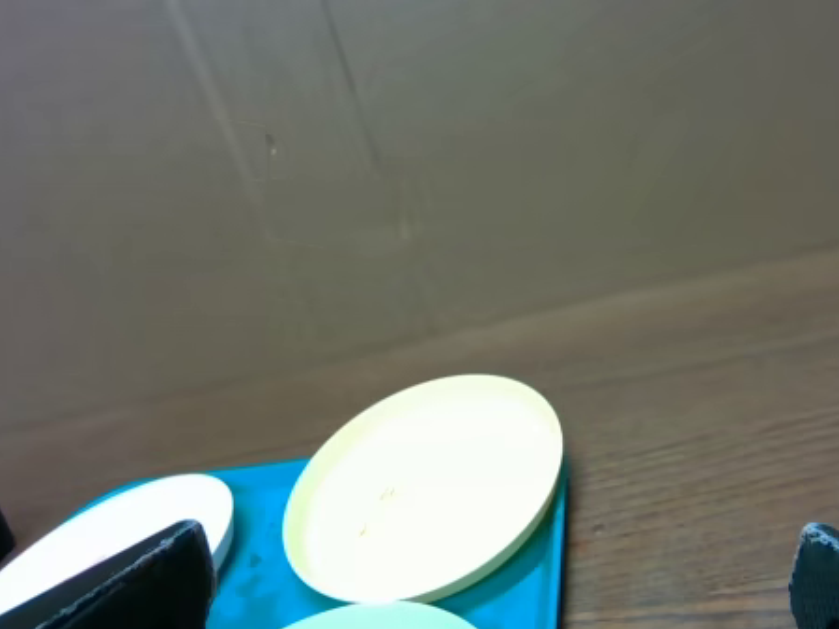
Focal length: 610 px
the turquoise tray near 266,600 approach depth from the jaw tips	19.1 cm
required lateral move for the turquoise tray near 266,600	left
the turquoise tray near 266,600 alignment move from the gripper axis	left: 14.1 cm, down: 22.6 cm
